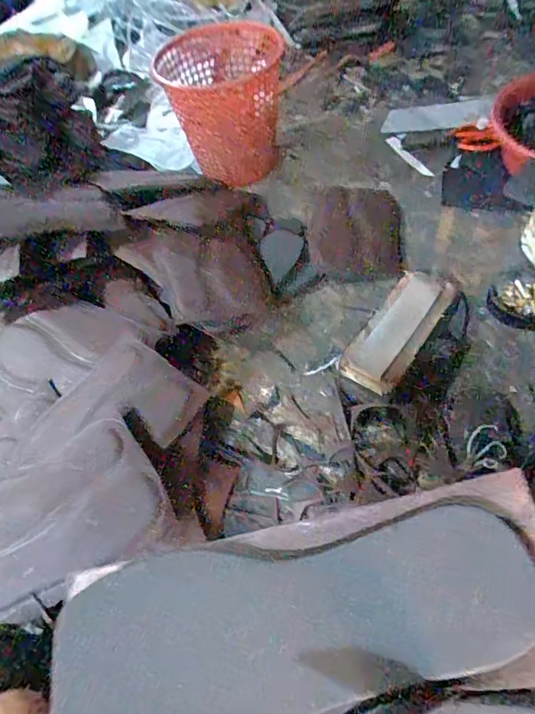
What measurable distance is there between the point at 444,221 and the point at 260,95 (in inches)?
17.12

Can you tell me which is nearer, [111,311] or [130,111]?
[111,311]

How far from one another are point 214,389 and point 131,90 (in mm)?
1095

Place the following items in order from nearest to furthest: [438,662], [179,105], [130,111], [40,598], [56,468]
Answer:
[438,662] → [40,598] → [56,468] → [179,105] → [130,111]

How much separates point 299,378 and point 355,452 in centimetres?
14.7

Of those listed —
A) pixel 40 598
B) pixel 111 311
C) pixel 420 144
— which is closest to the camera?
pixel 40 598

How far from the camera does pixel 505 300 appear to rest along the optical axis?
713mm

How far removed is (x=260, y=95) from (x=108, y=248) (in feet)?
1.40

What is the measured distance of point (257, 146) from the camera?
3.058 ft

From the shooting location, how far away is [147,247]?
82.2cm

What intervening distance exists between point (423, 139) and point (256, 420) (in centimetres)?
83.9

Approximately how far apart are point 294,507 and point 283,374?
21.1 centimetres

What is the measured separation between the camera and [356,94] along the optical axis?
1.17m

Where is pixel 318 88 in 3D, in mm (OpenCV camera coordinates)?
(128, -675, 1153)

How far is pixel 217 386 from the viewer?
706 mm

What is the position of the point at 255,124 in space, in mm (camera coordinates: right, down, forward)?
(-23, -458, 906)

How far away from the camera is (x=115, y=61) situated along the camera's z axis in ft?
4.60

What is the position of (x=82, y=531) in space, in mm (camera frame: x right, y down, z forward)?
(-215, 204, 535)

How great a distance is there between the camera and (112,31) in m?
1.42

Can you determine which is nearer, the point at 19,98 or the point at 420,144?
the point at 19,98

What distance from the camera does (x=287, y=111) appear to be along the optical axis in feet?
3.45

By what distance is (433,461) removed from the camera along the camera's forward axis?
0.59 m

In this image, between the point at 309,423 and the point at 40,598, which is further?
the point at 309,423
